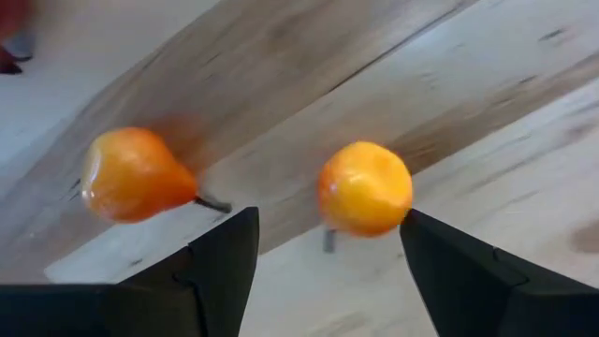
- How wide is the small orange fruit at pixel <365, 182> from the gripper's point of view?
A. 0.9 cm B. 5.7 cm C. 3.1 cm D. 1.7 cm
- C. 3.1 cm
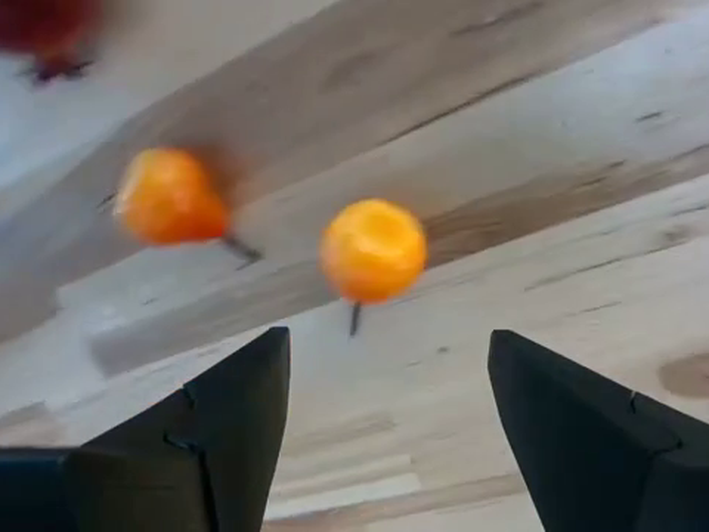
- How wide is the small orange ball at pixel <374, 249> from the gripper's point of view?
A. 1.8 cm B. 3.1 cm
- B. 3.1 cm
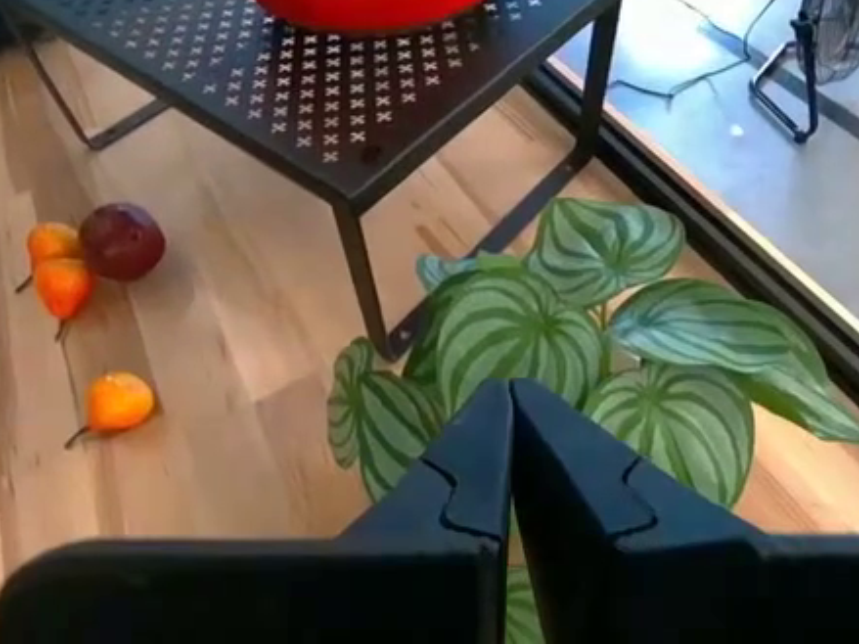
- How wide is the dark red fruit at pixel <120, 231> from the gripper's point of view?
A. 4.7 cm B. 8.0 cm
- A. 4.7 cm
